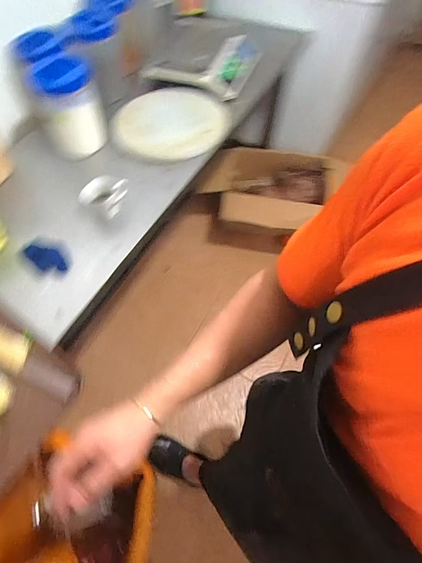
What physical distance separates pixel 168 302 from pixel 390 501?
4.979ft

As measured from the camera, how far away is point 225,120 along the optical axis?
1108mm

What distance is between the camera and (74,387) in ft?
2.011

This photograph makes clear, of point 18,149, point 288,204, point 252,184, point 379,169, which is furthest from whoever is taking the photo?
point 252,184

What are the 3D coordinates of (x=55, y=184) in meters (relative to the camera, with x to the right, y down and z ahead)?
(-0.506, -0.317, 0.981)

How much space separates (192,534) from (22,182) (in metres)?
1.339

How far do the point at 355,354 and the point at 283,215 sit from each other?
1397 millimetres

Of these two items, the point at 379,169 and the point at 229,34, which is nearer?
the point at 379,169

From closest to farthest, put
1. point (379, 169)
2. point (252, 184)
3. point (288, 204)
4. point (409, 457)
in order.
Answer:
1. point (409, 457)
2. point (379, 169)
3. point (288, 204)
4. point (252, 184)

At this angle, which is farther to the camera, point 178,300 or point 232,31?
point 178,300

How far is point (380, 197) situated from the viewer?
241 millimetres

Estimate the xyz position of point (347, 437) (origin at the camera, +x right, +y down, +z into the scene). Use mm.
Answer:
(100, 116, 262)

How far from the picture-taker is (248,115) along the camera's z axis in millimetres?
1279

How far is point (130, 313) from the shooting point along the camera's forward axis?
1.618 m

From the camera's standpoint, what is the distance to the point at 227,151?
5.886 ft

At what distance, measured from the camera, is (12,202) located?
0.949 meters

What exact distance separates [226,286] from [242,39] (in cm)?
111.6

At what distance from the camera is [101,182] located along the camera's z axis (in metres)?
0.826

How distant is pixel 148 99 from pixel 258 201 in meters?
0.721

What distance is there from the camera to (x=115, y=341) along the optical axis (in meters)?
1.584

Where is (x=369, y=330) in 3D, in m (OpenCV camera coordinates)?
(0.105, 0.032, 0.235)

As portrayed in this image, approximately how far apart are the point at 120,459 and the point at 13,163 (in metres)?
0.932

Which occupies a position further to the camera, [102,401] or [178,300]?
[178,300]
